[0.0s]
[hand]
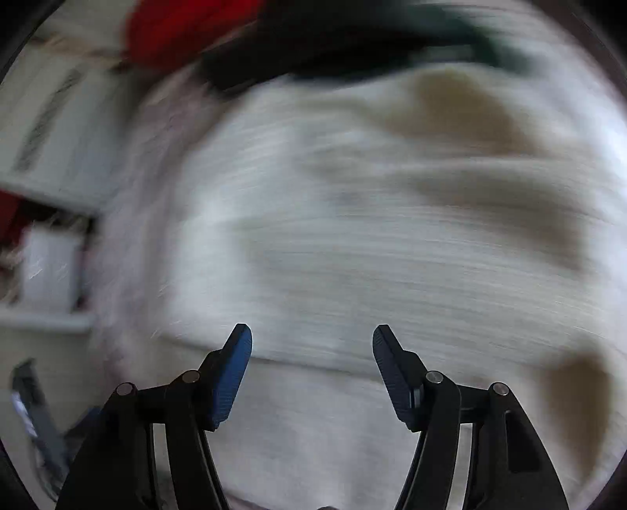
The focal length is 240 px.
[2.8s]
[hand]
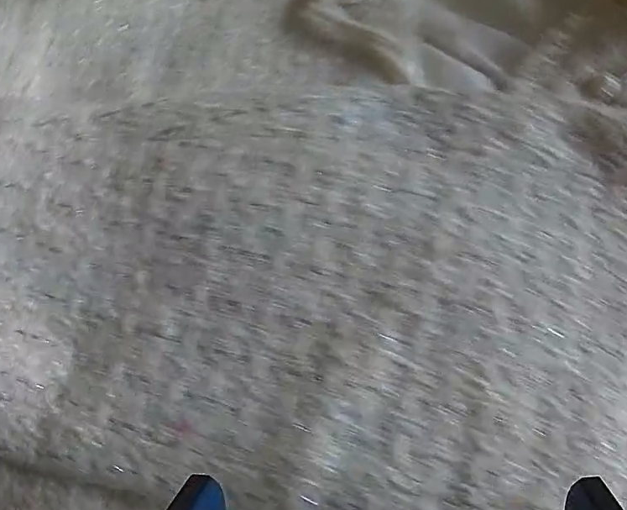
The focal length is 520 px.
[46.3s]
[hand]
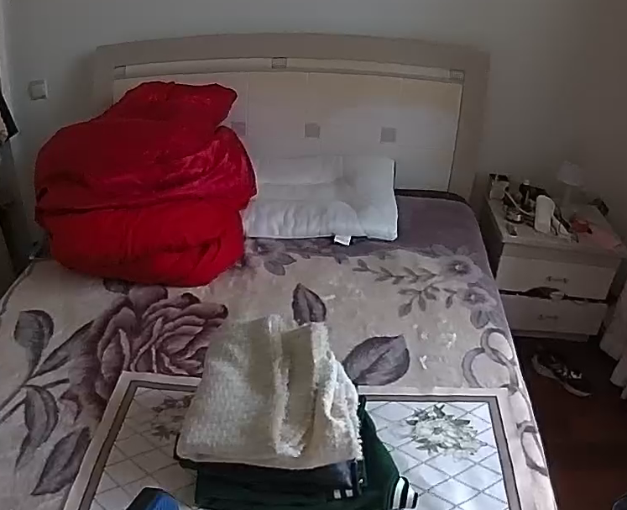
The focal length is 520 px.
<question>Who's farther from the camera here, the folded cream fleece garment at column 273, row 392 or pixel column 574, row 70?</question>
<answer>pixel column 574, row 70</answer>
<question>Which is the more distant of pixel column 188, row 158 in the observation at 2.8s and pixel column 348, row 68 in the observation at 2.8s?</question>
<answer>pixel column 348, row 68 in the observation at 2.8s</answer>
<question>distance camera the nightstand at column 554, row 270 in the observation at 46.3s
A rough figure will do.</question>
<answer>approximately 81 inches</answer>
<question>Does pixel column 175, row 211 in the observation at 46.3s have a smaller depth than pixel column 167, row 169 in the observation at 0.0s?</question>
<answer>nope</answer>
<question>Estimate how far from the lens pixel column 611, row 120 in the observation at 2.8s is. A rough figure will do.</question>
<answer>approximately 7 inches</answer>
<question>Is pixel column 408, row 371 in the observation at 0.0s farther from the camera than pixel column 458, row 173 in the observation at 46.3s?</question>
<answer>nope</answer>
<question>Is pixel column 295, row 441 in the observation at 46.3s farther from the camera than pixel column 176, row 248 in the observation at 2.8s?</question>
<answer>yep</answer>
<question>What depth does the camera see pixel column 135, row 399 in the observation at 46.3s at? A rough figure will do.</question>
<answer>approximately 51 inches</answer>
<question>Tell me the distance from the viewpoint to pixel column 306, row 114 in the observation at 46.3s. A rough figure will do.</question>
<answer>approximately 86 inches</answer>
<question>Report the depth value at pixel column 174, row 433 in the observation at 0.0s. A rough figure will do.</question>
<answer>approximately 2 inches</answer>
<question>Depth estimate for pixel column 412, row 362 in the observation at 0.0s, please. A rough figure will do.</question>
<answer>approximately 3 inches</answer>
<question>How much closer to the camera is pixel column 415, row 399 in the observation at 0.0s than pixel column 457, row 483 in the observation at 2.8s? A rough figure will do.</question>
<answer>3 inches</answer>
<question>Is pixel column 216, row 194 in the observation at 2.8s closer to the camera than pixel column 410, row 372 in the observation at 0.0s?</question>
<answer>nope</answer>
